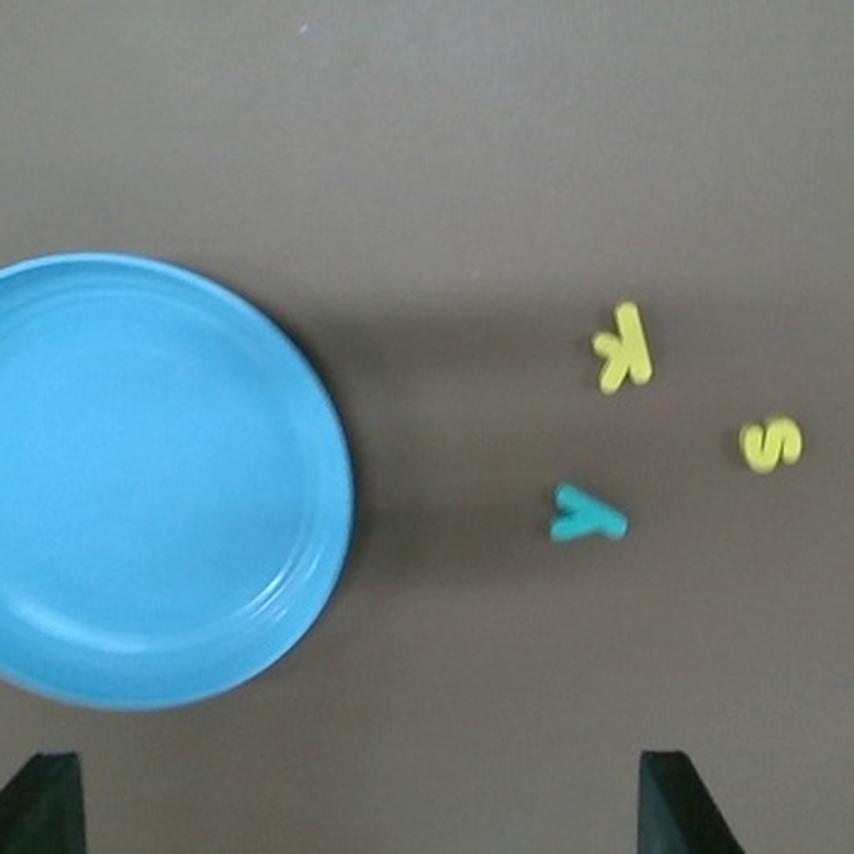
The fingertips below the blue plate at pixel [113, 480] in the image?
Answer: yes
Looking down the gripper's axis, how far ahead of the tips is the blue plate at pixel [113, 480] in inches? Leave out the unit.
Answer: 9.5
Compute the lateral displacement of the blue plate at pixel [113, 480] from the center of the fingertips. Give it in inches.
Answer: left: 4.9
